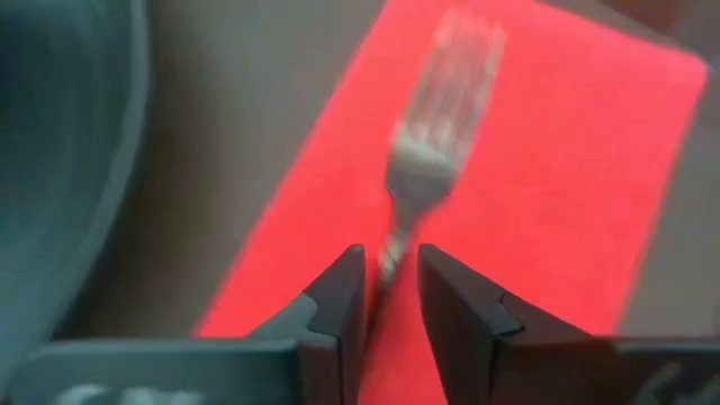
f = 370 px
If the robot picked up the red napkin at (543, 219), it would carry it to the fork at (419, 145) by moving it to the left in the frame.
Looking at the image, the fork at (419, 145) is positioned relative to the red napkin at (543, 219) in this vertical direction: up.
